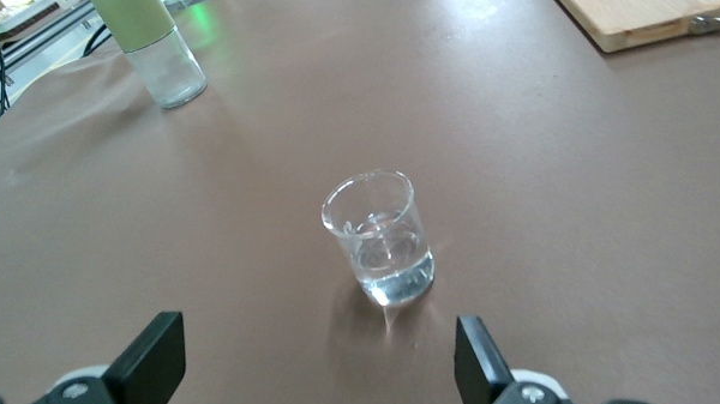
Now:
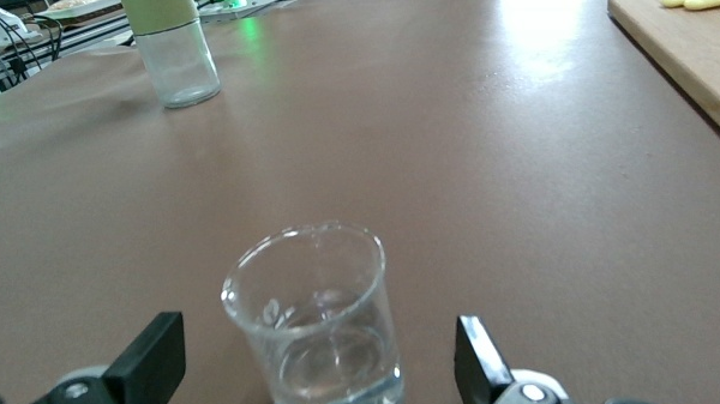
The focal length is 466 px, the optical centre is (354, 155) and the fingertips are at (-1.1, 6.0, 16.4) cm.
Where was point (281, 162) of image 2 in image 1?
[287, 136]
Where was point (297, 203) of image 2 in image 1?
[309, 171]
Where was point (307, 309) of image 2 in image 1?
[367, 225]
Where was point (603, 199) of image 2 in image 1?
[527, 114]
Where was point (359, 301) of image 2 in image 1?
[400, 215]
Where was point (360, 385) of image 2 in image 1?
[406, 264]
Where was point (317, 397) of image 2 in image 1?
[383, 270]
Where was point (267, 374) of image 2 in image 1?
[352, 262]
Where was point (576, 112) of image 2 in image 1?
[502, 50]
